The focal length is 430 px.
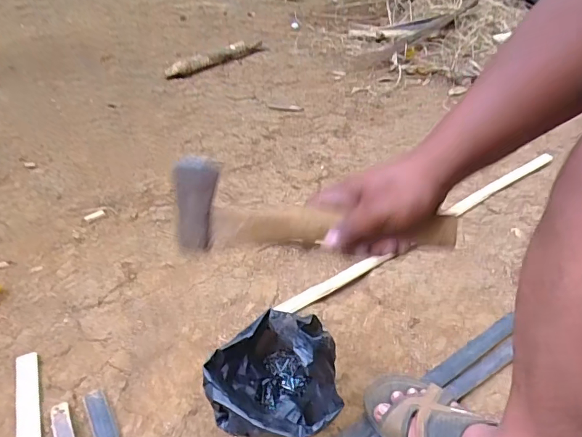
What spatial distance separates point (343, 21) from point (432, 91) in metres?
1.103

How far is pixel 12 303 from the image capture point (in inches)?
32.91

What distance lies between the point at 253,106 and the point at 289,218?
1300 millimetres

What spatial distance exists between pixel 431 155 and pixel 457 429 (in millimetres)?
360

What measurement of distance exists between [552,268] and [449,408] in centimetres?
30.0

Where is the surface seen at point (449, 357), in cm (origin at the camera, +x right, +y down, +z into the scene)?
(25.1, 22.0, 68.4)

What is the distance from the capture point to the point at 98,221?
3.392 ft

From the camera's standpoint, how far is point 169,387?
2.191 feet

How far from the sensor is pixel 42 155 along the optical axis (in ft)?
4.409

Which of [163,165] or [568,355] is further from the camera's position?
[163,165]

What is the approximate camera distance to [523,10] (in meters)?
2.051

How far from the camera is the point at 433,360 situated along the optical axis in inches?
27.57

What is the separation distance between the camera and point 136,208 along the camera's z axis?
1048 mm

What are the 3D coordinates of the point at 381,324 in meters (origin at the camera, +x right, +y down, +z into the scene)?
(0.157, 0.184, 0.751)

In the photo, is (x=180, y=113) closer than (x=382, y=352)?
No

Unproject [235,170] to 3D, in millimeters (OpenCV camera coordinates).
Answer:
(-157, -135, 1217)

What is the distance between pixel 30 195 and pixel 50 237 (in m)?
0.225

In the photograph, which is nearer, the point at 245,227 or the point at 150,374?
the point at 245,227

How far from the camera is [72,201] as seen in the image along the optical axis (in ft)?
3.671

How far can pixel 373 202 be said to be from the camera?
0.384 m

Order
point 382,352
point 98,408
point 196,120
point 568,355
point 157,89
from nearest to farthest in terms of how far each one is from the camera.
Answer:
point 568,355 < point 98,408 < point 382,352 < point 196,120 < point 157,89

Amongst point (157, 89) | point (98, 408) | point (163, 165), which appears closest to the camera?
point (98, 408)

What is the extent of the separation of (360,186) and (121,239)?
2.356 ft
